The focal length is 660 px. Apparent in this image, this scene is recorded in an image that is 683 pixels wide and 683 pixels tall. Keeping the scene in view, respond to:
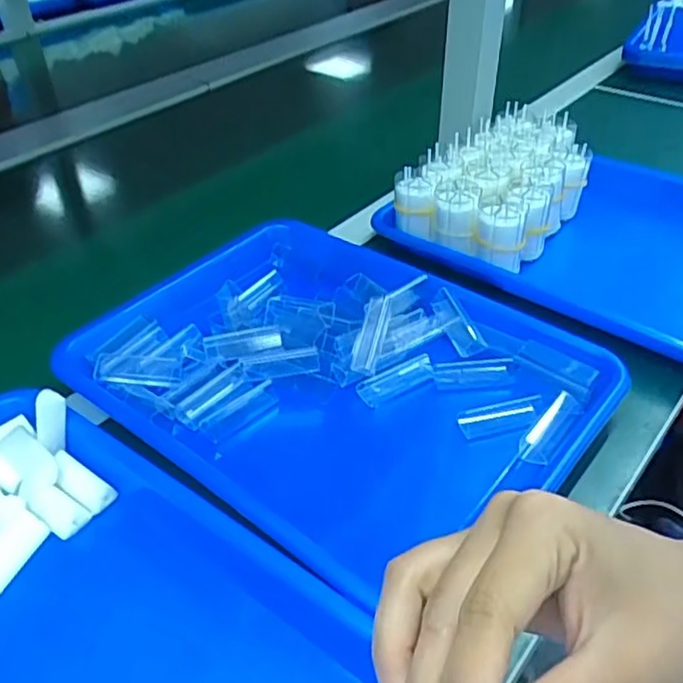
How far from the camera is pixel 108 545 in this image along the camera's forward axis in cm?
37.2

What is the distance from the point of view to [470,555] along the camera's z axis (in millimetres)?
216

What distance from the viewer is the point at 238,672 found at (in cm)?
32.1

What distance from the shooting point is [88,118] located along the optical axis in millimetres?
1039

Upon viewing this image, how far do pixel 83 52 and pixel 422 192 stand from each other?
1.136 m

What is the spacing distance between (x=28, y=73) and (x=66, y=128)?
0.294 meters

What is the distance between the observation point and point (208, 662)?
0.326 metres

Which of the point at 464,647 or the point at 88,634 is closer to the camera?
the point at 464,647

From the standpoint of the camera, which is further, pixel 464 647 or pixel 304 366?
pixel 304 366

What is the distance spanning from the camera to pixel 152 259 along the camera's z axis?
4.631 ft

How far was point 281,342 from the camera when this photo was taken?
0.469 metres

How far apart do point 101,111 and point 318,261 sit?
65.4cm

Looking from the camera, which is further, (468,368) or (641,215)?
(641,215)

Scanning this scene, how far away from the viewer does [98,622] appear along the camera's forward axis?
0.346 meters

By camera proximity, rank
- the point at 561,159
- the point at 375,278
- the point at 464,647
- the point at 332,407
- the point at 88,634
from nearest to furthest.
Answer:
1. the point at 464,647
2. the point at 88,634
3. the point at 332,407
4. the point at 375,278
5. the point at 561,159

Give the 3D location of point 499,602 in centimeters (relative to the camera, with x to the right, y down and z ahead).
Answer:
(4.6, 7.6, 19.3)

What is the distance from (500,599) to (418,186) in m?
0.425

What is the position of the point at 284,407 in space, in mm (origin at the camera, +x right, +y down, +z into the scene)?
(-39, 46, 459)

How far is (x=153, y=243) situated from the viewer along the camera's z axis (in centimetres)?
137.9

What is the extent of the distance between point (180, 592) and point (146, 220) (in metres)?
1.098

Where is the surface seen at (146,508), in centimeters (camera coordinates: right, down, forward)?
(-11.0, 9.5, 37.7)

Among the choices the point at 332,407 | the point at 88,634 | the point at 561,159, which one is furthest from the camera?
the point at 561,159

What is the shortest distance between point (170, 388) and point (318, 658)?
20.9cm
